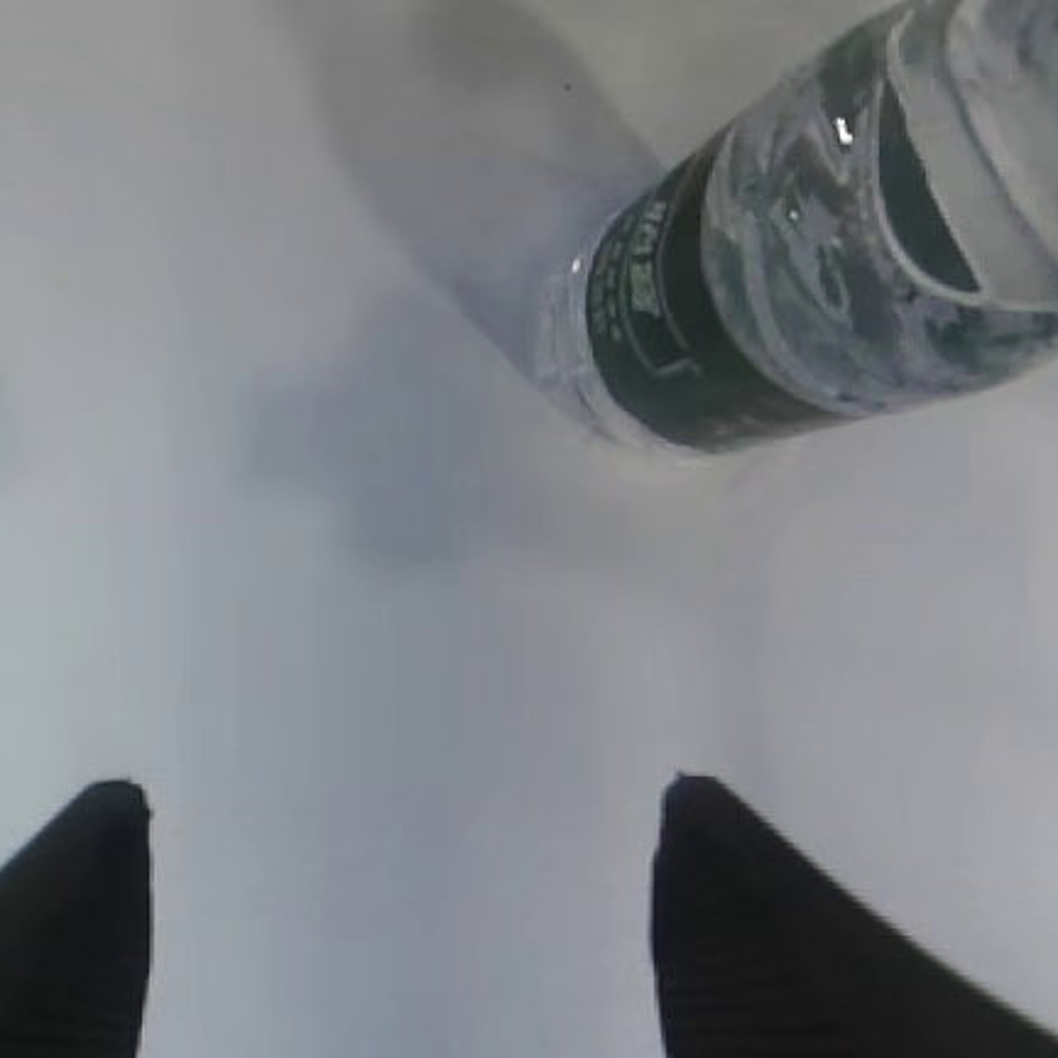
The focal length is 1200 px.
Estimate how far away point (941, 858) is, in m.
0.301
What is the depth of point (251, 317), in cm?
27.1
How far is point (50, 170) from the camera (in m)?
0.264
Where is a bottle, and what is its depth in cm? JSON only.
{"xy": [934, 209], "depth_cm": 16.2}
